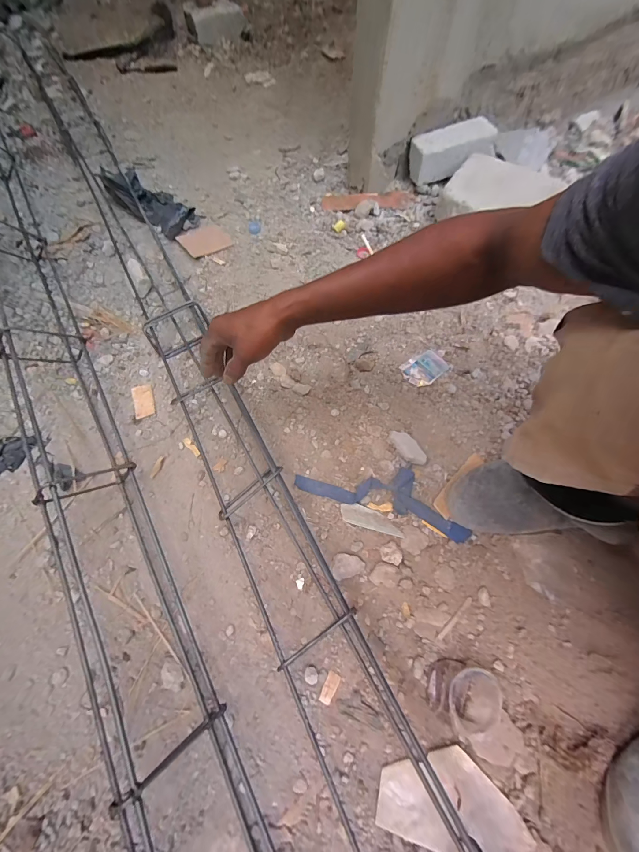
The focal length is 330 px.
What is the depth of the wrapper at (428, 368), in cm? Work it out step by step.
Opposite edges: (408, 382), (440, 355)
Actual size ≈ 8.4 cm
Size in pixels = √((440 − 408)² + (382 − 355)²) = 42 px
Depth = focal length × actual size / size in pixels = 330 × 8.4 / 42 = 66.0 cm
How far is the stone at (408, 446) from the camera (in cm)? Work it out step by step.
Opposite edges: (394, 431), (421, 466)
Actual size ≈ 7.7 cm
Size in pixels = √((421 − 394)² + (466 − 431)²) = 44 px
Depth = focal length × actual size / size in pixels = 330 × 7.7 / 44 = 57.8 cm
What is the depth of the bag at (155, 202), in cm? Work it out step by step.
Opposite edges: (101, 168), (195, 226)
Actual size ≈ 28.2 cm
Size in pixels = √((195 − 101)² + (226 − 168)²) = 110 px
Depth = focal length × actual size / size in pixels = 330 × 28.2 / 110 = 84.6 cm
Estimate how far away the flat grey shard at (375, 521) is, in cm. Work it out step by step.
Opposite edges: (340, 513), (400, 530)
Actual size ≈ 10.1 cm
Size in pixels = √((400 − 340)² + (530 − 513)²) = 62 px
Depth = focal length × actual size / size in pixels = 330 × 10.1 / 62 = 53.8 cm
